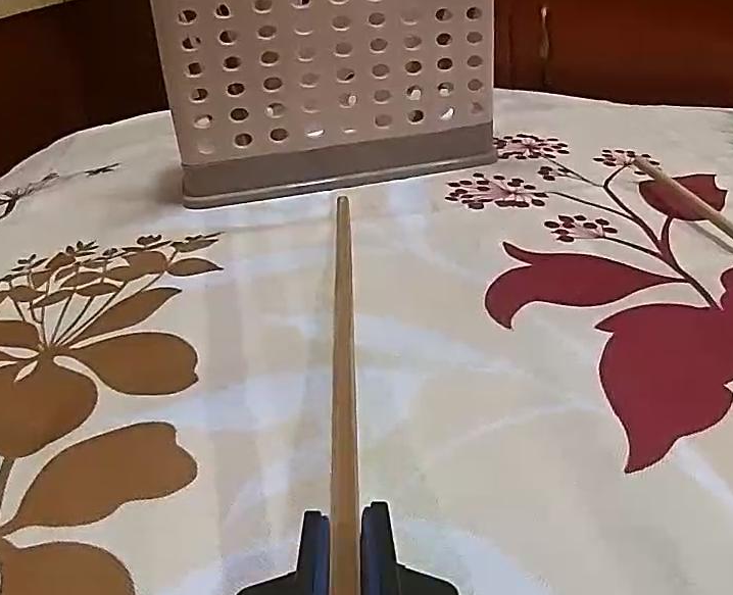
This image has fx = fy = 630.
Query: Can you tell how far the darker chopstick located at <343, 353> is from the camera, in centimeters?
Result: about 19.0 cm
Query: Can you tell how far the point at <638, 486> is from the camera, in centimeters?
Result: about 14.6 cm
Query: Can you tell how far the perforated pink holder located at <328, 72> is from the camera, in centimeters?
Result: about 31.5 cm
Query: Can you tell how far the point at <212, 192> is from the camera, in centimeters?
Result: about 33.5 cm
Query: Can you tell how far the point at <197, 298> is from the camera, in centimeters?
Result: about 24.6 cm
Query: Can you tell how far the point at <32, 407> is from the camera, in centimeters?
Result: about 19.1 cm
